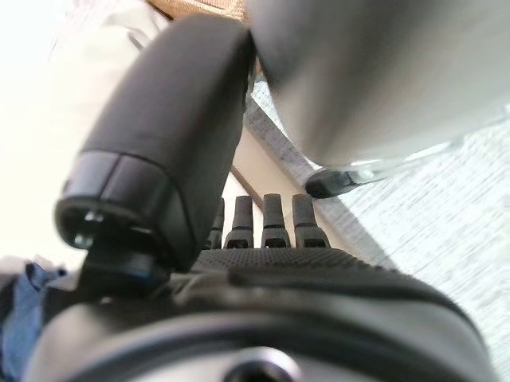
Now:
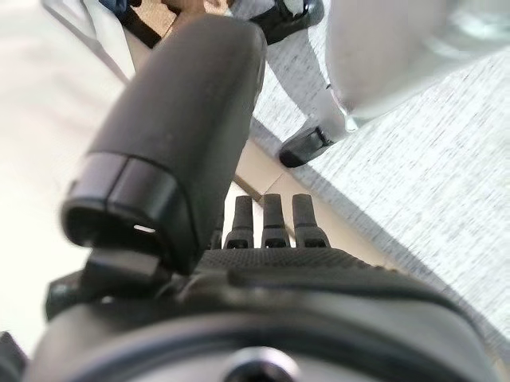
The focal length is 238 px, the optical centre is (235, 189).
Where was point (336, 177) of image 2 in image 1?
[365, 214]
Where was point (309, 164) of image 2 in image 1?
[339, 197]
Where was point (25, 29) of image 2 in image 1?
[105, 43]
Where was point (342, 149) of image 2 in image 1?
[375, 188]
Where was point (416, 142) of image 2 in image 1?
[457, 194]
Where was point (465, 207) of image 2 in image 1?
[503, 273]
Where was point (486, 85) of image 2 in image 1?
out of view
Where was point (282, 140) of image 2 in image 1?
[314, 170]
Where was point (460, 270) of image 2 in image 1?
[488, 341]
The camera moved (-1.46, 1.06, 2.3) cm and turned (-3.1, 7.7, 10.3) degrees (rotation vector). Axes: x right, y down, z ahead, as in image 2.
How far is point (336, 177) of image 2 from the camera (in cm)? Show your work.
Match in image 1: (365, 214)
Lens distortion: small
Without the rotation = (365, 214) rotated by (3.1, -7.7, -10.3) degrees = (327, 181)
Parallax in x = 327 - 336 = -9 px, too small to triangulate
Estimated depth ~ 59.0 cm
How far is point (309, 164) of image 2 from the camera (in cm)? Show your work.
Match in image 1: (339, 197)
Lens distortion: small
Without the rotation = (339, 197) rotated by (3.1, -7.7, -10.3) degrees = (302, 169)
Parallax in x = 302 - 309 = -7 px, too small to triangulate
Estimated depth ~ 60.2 cm
